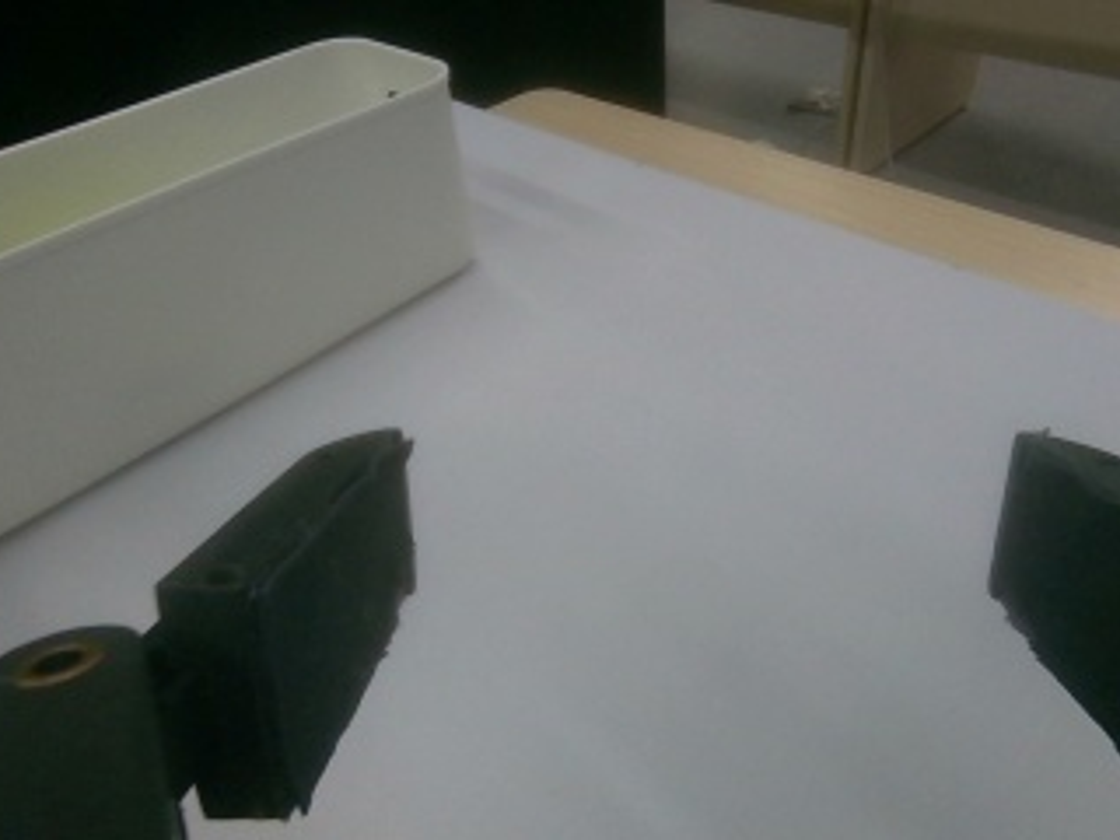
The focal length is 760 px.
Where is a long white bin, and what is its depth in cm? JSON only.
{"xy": [134, 260], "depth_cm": 26.4}
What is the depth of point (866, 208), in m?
0.45
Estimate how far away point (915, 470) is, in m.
0.27
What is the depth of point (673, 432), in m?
0.29
